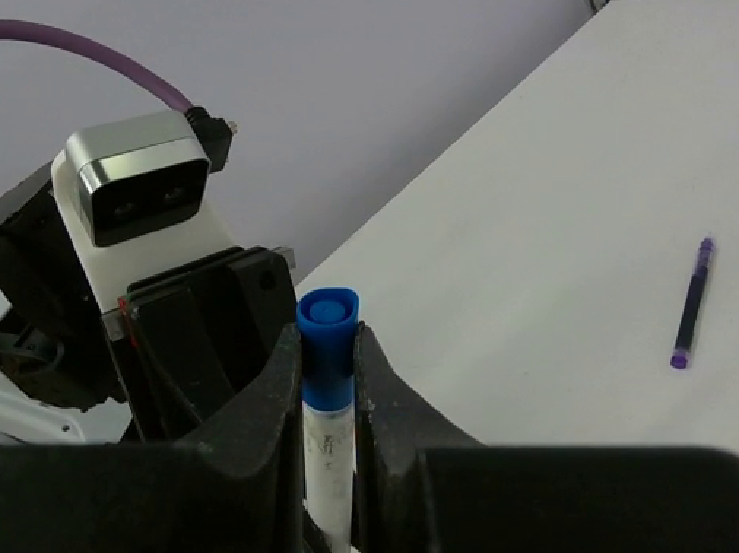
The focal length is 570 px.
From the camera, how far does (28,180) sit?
0.256 m

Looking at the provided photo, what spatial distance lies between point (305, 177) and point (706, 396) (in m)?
0.531

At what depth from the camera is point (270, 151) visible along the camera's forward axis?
727 mm

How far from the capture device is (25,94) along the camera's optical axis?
591mm

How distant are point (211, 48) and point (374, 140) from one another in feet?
0.804

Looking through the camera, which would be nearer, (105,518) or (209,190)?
(105,518)

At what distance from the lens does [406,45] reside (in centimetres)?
74.6

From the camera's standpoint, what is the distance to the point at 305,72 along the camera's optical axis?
707 mm

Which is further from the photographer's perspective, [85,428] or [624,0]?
[624,0]

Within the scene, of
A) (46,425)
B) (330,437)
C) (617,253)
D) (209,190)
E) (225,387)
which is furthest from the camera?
(209,190)

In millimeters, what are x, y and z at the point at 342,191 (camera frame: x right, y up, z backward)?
(-38, 118, -790)

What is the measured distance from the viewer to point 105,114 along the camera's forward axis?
633 mm

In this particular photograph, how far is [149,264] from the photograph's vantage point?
21.2 cm

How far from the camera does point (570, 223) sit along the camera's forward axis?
54.5 centimetres

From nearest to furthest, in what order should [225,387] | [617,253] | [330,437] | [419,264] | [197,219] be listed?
[330,437], [225,387], [197,219], [617,253], [419,264]

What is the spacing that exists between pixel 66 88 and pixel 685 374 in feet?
2.121

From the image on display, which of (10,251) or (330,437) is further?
(10,251)

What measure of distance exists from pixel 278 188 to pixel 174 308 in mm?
574

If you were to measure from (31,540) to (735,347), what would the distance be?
44.0cm

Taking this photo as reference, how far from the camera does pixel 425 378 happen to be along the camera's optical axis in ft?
1.700

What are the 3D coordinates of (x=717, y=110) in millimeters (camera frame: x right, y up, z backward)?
(321, 154, -536)

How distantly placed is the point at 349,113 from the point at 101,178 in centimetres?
61.4

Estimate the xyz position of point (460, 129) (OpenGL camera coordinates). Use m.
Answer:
(0.131, 0.213, -0.828)
